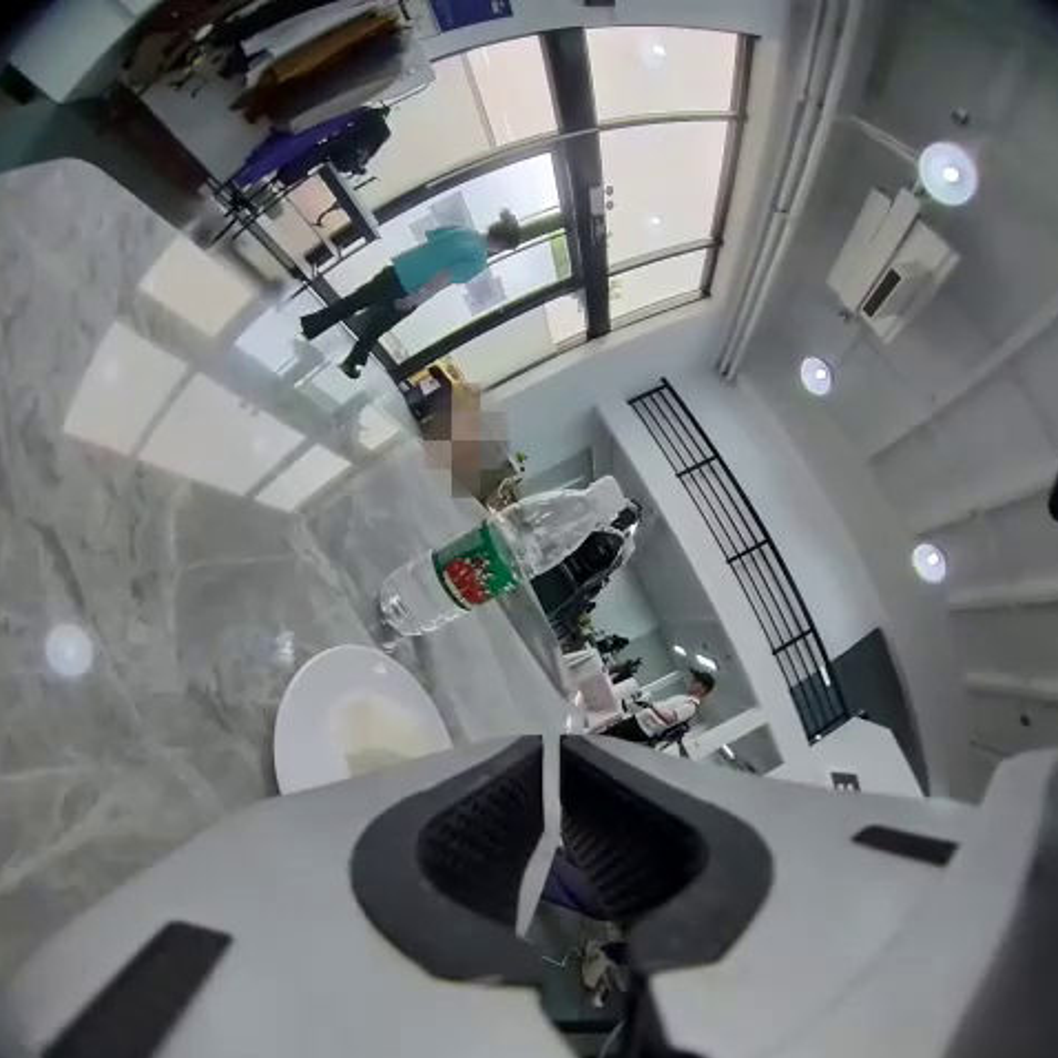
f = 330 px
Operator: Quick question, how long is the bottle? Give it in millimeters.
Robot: The maximum extent of the bottle is roughly 240 mm.
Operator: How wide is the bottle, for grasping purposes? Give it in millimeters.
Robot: The physical width of the bottle comes out to 61 mm.
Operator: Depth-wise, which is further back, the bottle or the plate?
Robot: Of the bottle and the plate, the more remote from the camera is the bottle.
